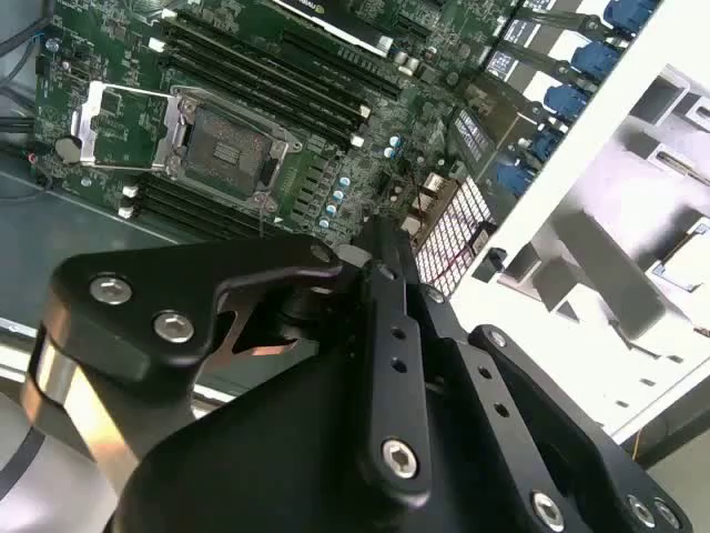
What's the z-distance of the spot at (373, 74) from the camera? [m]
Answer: The range from the camera to the spot at (373, 74) is 0.306 m.
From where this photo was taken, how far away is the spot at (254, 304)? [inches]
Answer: Along the camera's viewing axis, the spot at (254, 304) is 3.8 in out.
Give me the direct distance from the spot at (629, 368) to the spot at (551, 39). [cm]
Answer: The straight-line distance between the spot at (629, 368) and the spot at (551, 39) is 35.9 cm.
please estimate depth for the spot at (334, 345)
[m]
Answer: The depth of the spot at (334, 345) is 0.104 m.
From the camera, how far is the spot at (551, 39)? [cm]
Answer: Measured from the camera, the spot at (551, 39) is 29.5 cm away.
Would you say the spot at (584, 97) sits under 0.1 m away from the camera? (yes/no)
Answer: no
